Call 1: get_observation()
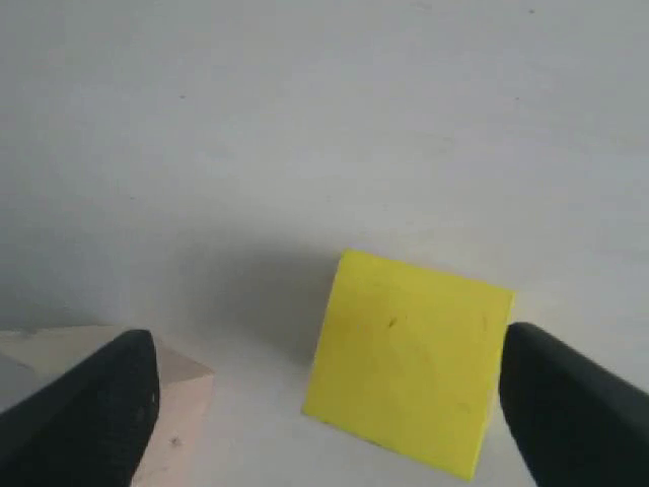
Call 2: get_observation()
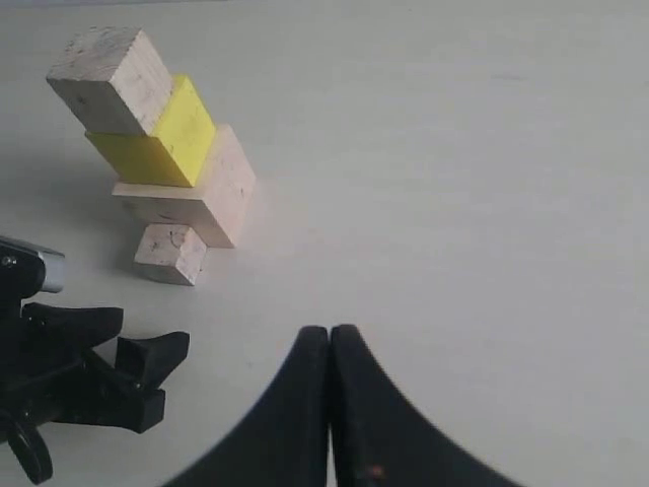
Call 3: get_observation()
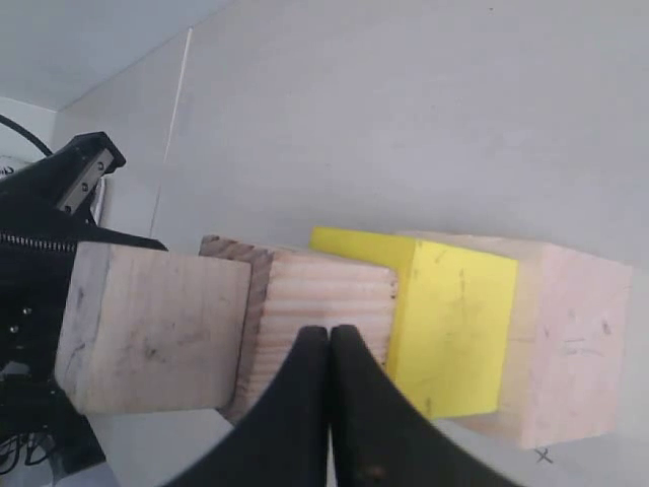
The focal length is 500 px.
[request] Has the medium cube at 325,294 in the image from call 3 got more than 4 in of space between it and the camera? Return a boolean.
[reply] True
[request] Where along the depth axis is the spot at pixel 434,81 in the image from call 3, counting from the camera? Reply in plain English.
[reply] Measured from the camera, the spot at pixel 434,81 in the image from call 3 is 14.4 in away.
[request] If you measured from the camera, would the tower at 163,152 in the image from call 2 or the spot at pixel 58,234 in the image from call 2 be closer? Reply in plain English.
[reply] Between the tower at 163,152 in the image from call 2 and the spot at pixel 58,234 in the image from call 2, the lens is nearest to the tower at 163,152 in the image from call 2.
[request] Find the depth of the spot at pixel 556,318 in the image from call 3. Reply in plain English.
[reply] Measured from the camera, the spot at pixel 556,318 in the image from call 3 is 7.9 in away.
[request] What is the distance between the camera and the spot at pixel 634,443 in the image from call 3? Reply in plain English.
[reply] Measured from the camera, the spot at pixel 634,443 in the image from call 3 is 8.9 in away.
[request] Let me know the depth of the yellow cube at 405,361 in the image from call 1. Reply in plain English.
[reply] The range from the camera to the yellow cube at 405,361 in the image from call 1 is 6.4 in.
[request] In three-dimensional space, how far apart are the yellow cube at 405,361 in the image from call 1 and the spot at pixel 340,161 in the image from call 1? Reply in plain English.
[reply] Taking depth into account, the yellow cube at 405,361 in the image from call 1 and the spot at pixel 340,161 in the image from call 1 are 4.6 in apart.
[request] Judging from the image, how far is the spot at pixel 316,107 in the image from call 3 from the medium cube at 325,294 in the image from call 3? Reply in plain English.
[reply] The spot at pixel 316,107 in the image from call 3 and the medium cube at 325,294 in the image from call 3 sit about 14.3 in from each other.
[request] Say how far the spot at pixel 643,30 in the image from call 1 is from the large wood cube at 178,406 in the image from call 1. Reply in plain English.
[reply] Taking depth into account, the spot at pixel 643,30 in the image from call 1 and the large wood cube at 178,406 in the image from call 1 are 10.2 in apart.
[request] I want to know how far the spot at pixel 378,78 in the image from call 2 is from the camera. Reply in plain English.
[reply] From the lens, the spot at pixel 378,78 in the image from call 2 is about 20.7 in away.
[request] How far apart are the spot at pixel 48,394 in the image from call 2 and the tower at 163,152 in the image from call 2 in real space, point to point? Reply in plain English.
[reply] From the spot at pixel 48,394 in the image from call 2 to the tower at 163,152 in the image from call 2 it is 6.6 in.
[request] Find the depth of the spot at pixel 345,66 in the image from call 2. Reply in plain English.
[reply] In camera coordinates, the spot at pixel 345,66 in the image from call 2 has a depth of 21.5 in.
